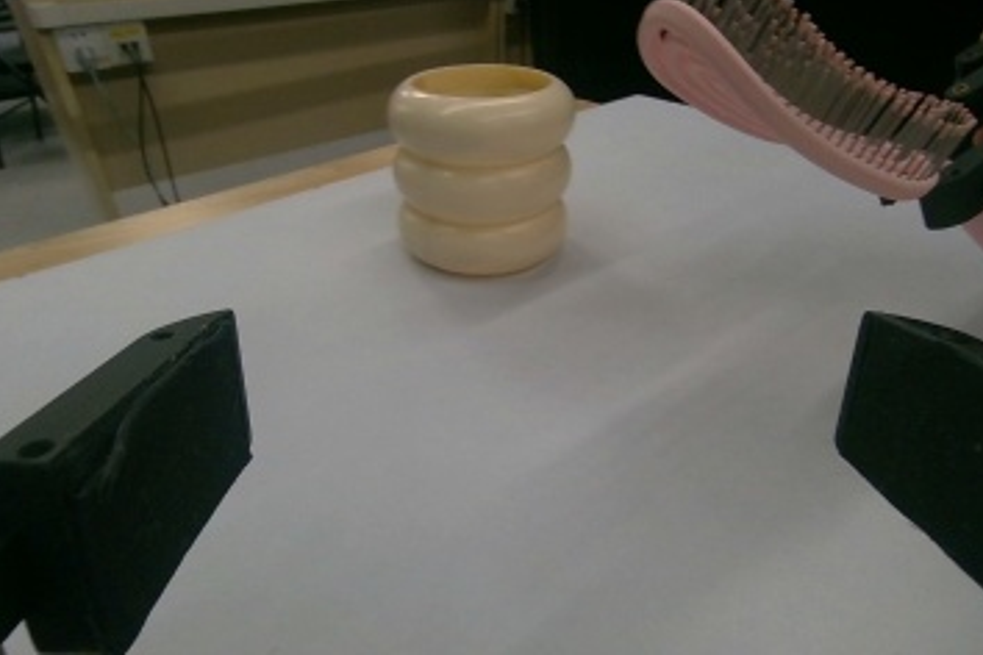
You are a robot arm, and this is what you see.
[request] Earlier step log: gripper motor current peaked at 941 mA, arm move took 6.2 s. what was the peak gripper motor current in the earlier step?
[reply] The gripper motor current peaked at 941 mA.
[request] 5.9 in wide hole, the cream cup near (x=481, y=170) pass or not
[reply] Yes
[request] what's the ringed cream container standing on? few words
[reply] The white-covered table
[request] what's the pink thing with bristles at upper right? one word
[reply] Hairbrush
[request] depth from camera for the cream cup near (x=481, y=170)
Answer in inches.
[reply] 12.3 in
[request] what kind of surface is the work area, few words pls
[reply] Table with a white covering
